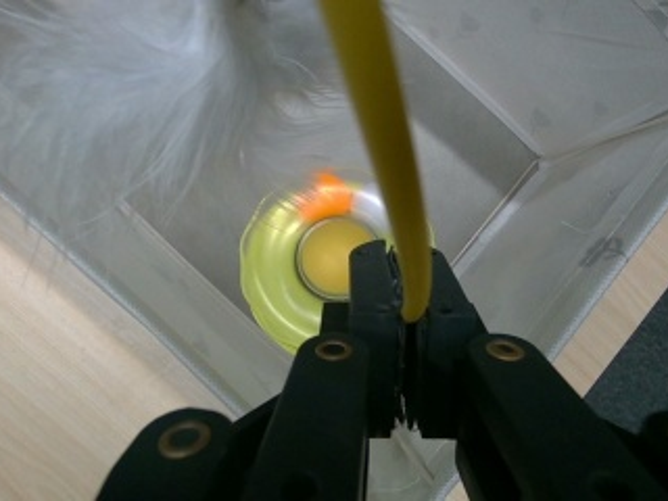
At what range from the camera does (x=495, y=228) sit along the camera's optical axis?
375 millimetres

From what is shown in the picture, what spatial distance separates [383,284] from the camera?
9.5 centimetres

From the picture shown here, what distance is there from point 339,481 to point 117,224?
36.6cm

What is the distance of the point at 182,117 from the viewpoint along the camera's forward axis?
373 mm

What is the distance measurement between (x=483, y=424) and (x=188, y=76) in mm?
378

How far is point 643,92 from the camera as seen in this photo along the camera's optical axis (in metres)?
0.259

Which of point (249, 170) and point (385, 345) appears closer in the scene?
point (385, 345)

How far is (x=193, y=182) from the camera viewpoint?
1.214 feet

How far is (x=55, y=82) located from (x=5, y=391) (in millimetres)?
251

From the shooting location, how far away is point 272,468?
0.051 metres

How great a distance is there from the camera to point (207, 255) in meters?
0.368

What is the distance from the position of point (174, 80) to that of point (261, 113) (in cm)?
7.7

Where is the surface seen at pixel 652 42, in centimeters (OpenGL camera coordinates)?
(17.2, 11.2, -23.6)

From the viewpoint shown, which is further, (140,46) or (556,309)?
(140,46)

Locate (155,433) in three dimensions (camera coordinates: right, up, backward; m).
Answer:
(-0.023, -0.023, -0.059)

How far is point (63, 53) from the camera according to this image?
38.0 cm

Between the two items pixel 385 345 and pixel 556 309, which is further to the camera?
pixel 556 309
